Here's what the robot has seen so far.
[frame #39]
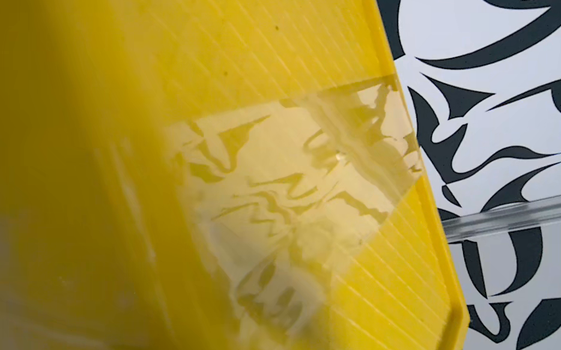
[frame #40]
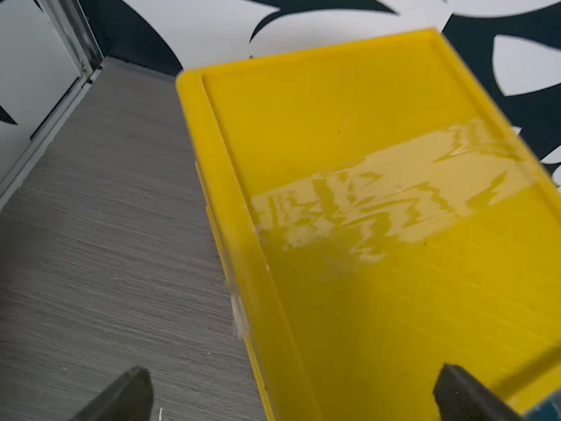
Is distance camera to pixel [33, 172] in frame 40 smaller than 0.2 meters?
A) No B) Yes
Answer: A
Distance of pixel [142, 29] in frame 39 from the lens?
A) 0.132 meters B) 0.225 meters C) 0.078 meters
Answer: C
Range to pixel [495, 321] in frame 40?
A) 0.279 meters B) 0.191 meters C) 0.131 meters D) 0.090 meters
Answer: C
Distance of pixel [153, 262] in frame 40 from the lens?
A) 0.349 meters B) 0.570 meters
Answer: A
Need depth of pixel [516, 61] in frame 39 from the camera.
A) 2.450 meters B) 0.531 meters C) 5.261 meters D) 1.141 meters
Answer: B
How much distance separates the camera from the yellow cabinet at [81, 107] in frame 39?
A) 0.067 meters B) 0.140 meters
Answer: A
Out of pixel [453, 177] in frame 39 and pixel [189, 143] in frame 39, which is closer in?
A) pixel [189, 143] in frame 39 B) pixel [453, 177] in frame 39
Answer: A
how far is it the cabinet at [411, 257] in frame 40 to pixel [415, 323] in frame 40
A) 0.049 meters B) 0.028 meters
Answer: B
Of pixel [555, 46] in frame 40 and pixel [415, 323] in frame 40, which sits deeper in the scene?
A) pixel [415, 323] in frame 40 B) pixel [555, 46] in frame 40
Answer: B
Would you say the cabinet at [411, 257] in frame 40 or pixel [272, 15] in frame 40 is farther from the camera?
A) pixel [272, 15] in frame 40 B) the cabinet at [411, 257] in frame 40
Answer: A
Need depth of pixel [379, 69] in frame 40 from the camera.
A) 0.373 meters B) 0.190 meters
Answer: B
